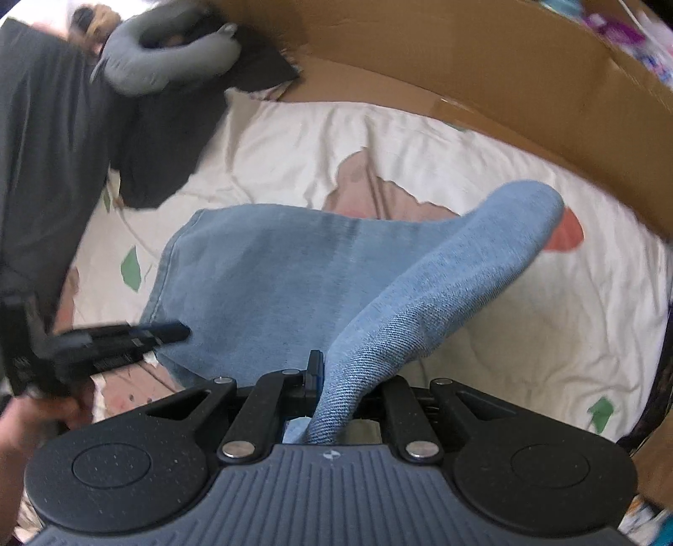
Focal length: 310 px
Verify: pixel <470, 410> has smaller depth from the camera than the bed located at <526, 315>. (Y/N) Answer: Y
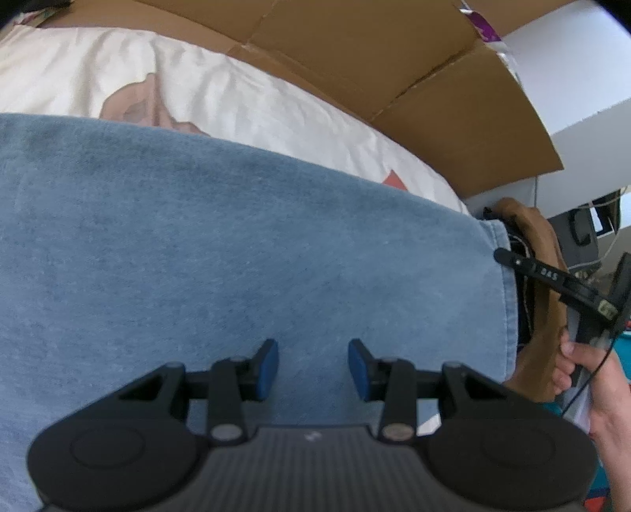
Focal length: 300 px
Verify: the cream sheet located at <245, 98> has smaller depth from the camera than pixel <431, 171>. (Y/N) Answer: Y
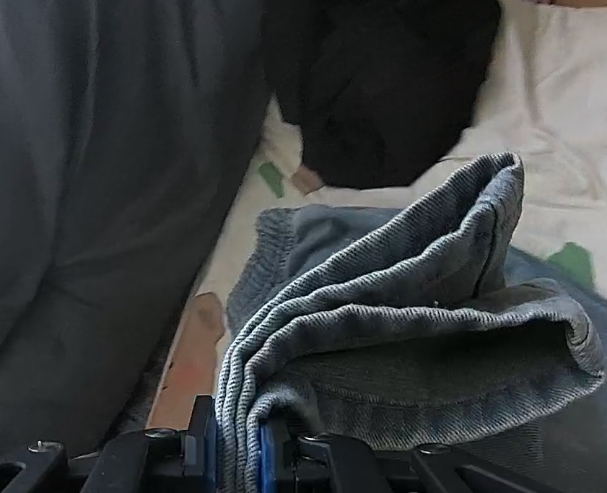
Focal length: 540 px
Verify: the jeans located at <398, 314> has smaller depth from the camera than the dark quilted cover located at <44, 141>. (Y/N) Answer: Y
